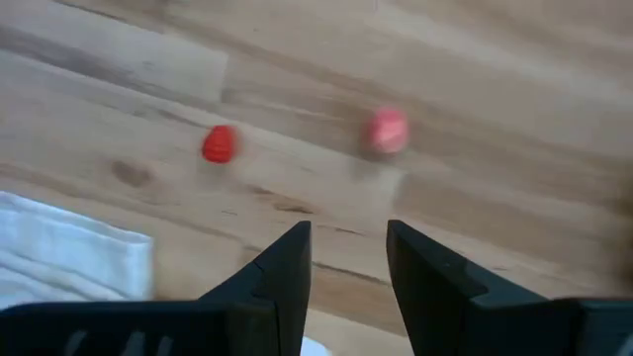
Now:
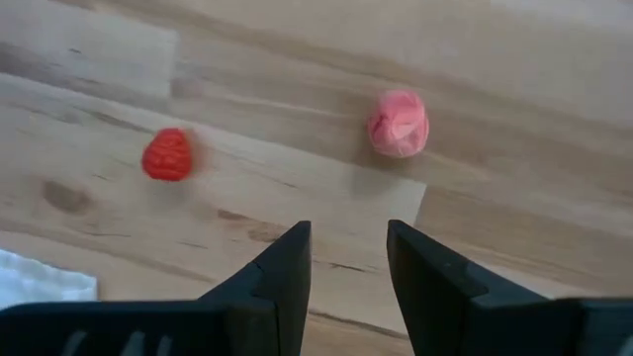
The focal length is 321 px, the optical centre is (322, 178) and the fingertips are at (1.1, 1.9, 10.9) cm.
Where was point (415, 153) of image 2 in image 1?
[397, 151]
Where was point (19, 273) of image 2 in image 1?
[89, 231]
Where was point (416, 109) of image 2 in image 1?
[401, 121]
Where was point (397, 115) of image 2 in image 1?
[386, 125]
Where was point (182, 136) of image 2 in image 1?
[229, 132]
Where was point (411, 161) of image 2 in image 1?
[394, 156]
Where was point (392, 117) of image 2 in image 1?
[383, 126]
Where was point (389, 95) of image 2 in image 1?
[381, 110]
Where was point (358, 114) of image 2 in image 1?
[357, 120]
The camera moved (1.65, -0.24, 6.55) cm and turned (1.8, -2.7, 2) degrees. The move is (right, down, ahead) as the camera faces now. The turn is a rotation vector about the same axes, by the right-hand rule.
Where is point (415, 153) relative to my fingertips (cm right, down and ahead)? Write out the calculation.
In image 1: (397, 151)
Lens distortion: small
Corrected for the turn = (397, 151) rotated by (-1.8, 2.7, -2) degrees = (412, 158)
Shift in y = 158 - 153 = 5 px, too small to triangulate
Estimated depth ≈ 14.5 cm
Right of the camera = (x - centre x) * depth / focal length = (415 - 322) * 14.5 / 321 = 4.2 cm
Down from the camera = (y - centre y) * depth / focal length = (153 - 178) * 14.5 / 321 = -1.1 cm
Offset = (right, down, depth) - fingertips = (4.2, -1.1, 14.5) - (1.1, 1.9, 10.9) = (3.1, -3.0, 3.6) cm
Between the fingers? no
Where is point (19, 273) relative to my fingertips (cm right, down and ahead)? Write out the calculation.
In image 1: (89, 231)
Lens distortion: small
Corrected for the turn = (89, 231) rotated by (-1.8, 2.7, -2) degrees = (112, 247)
Shift in x = 112 - 19 = 93 px
Pixels from centre = 112 - 322 = -210 px
Depth = (focal length * move right - pixels from centre * move ahead) / shift = (321 * 1.65 - (-210) * 6.55) / 93 = (529.65 - (-1375.5)) / 93 = 1905.15 / 93 = 20.5 cm
Right of the camera ≈ -19.7 cm
Down from the camera ≈ 6.1 cm
Offset = (right, down, depth) - fingertips = (-19.7, 6.1, 20.5) - (1.1, 1.9, 10.9) = (-20.8, 4.2, 9.6) cm
Between the fingers? no
